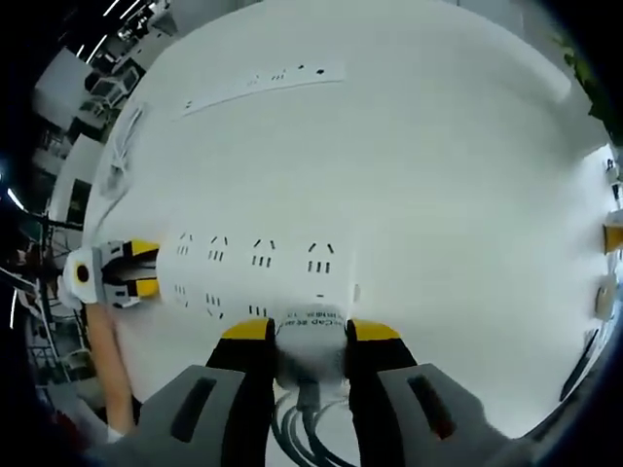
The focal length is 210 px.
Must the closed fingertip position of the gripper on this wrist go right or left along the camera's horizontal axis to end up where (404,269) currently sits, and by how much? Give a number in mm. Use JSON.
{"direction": "right", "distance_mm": 71}

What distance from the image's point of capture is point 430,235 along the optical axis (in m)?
0.165

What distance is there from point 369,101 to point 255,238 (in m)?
0.199

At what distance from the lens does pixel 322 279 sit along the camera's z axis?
17.8cm

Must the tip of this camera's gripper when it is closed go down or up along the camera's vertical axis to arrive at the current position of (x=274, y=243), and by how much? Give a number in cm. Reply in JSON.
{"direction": "up", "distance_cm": 4.4}

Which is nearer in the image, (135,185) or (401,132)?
(401,132)

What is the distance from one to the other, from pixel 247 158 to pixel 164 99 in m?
0.341

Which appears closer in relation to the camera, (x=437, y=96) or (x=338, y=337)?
(x=338, y=337)

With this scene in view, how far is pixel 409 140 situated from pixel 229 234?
21.3 centimetres

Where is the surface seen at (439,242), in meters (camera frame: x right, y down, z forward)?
(0.118, 0.010, 0.163)

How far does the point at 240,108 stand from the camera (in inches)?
9.19

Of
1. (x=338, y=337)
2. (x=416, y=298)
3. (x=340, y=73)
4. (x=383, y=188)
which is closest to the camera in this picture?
(x=338, y=337)

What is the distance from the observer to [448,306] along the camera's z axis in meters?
0.151

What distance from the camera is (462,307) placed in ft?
0.484

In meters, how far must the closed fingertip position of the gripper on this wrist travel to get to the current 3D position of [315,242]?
0.074

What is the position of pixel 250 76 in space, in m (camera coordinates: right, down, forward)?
(-0.094, -0.243, 0.245)

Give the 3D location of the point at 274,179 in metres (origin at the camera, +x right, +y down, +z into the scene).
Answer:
(-0.038, -0.054, 0.205)

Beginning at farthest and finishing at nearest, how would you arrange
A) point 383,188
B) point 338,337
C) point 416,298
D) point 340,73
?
point 340,73 → point 383,188 → point 416,298 → point 338,337

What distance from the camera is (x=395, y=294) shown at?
0.165m

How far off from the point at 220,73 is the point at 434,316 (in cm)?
47.5

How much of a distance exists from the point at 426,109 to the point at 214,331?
352 mm

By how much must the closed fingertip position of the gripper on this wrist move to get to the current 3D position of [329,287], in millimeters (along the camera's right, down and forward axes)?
(5, -7, 48)

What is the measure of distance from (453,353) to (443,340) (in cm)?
2.3

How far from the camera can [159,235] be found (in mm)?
232

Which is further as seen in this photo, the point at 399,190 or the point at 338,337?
the point at 399,190

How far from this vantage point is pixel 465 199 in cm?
16.1

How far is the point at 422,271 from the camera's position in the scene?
162 millimetres
